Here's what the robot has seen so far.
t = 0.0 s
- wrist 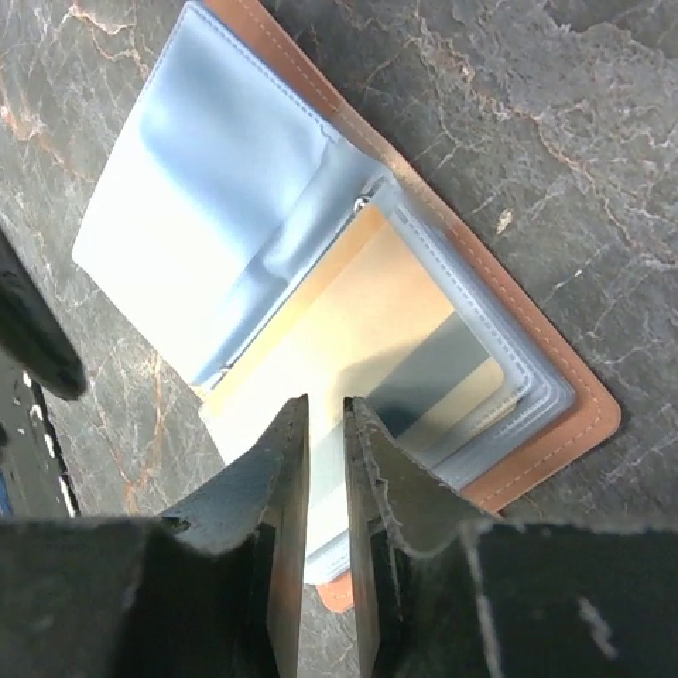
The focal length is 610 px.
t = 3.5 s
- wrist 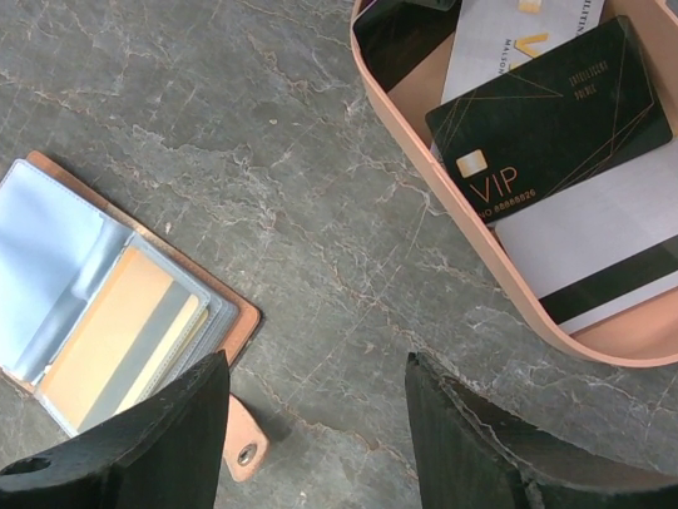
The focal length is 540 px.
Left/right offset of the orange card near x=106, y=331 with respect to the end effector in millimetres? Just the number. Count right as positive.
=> -101
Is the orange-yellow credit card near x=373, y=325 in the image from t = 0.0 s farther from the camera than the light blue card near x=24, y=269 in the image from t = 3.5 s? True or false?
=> False.
